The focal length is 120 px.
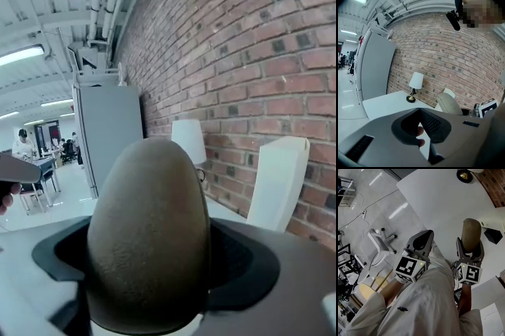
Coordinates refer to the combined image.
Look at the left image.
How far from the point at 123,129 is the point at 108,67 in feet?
7.000

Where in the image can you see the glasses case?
(150, 224)

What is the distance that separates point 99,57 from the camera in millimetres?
1529

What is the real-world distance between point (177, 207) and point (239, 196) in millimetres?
514

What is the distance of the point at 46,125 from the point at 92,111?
14.926ft

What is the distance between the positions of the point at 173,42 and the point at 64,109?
4491mm

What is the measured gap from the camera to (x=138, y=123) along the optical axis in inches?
40.68

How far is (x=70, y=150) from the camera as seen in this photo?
3720 millimetres

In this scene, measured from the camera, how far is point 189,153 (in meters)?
0.485

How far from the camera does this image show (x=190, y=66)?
50.7 centimetres

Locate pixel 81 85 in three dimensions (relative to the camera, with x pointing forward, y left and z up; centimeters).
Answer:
(123.1, 117.5, 115.1)

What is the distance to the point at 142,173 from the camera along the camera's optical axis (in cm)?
8.4

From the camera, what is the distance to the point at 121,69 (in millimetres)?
1238

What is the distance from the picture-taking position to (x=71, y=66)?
184.0 cm

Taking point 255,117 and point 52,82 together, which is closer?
point 255,117

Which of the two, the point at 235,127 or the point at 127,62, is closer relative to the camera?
the point at 235,127

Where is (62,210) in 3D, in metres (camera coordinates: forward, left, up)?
(1.617, 1.765, -0.775)

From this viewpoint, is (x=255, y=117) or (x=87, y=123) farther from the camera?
(x=87, y=123)
